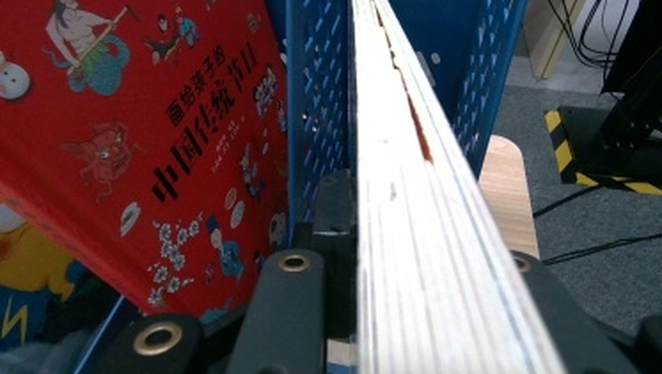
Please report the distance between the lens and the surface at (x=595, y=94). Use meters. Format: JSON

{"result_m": 1.373}

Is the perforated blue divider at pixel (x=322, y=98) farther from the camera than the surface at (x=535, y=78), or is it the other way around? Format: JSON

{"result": "surface at (x=535, y=78)"}

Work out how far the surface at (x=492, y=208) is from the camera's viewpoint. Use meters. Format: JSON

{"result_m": 0.338}

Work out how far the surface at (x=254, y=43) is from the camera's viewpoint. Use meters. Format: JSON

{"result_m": 0.224}

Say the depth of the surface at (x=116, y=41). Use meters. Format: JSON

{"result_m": 0.132}

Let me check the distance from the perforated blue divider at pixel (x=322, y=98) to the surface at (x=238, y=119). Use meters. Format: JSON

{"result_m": 0.047}

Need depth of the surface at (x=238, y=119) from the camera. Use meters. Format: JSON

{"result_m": 0.213}

